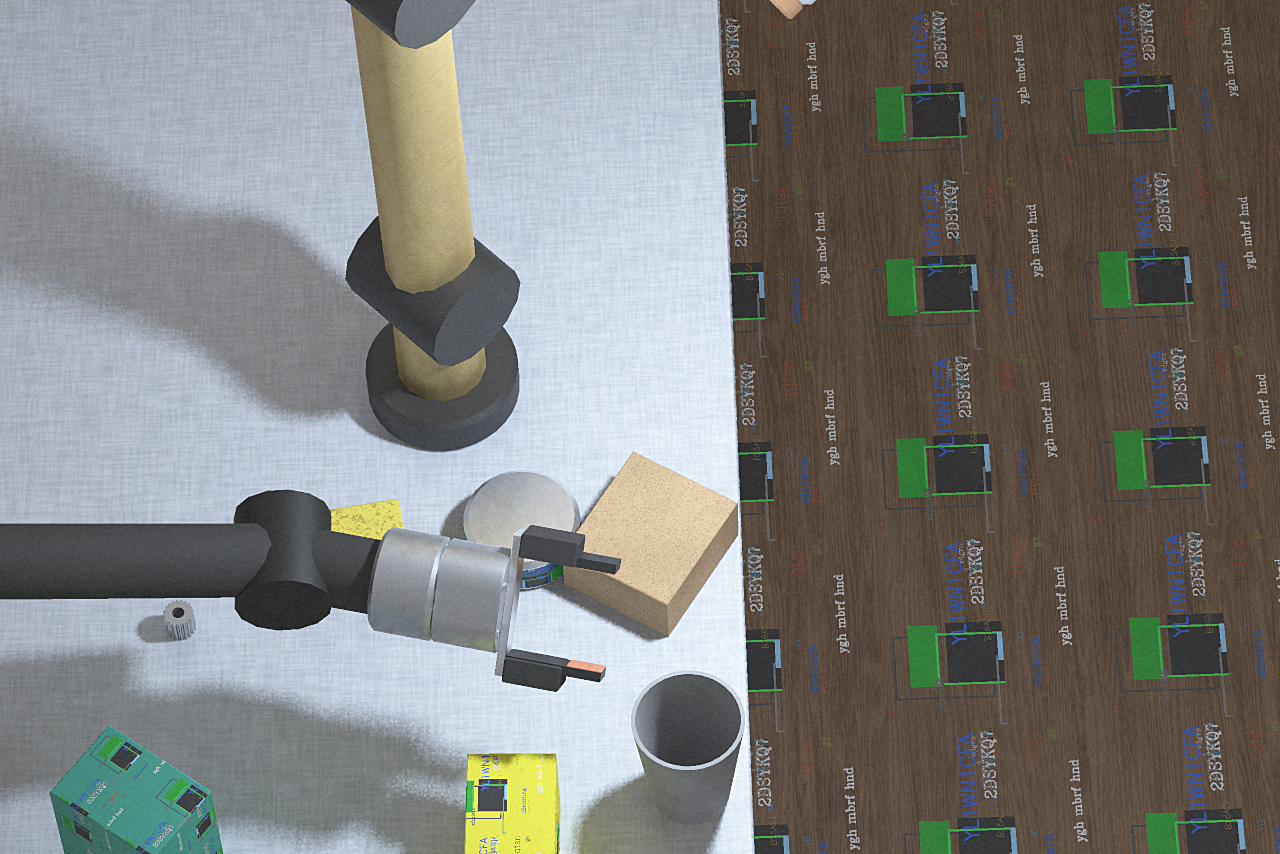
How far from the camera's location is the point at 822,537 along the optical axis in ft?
16.184

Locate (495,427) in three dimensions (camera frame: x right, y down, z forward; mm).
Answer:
(-107, 0, 4045)

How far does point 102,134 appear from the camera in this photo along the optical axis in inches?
165.74

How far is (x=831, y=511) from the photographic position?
4.947 m

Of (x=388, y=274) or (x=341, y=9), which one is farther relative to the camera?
(x=341, y=9)

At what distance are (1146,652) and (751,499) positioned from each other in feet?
1.265

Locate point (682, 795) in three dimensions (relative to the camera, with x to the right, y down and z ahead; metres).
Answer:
(0.030, 0.257, 3.824)

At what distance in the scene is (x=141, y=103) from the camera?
13.860 feet

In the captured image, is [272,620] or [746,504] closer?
[272,620]

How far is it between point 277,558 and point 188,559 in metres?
0.067

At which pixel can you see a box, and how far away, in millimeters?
(654, 542), 3946 millimeters

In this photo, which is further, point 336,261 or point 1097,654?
point 1097,654

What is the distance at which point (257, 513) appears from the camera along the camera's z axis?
3.797 m

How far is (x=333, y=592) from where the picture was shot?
378.3cm

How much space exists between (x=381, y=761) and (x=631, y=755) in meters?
0.178

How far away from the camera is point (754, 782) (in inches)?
188.97

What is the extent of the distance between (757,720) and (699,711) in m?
0.982

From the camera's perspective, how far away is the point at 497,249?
163.08 inches
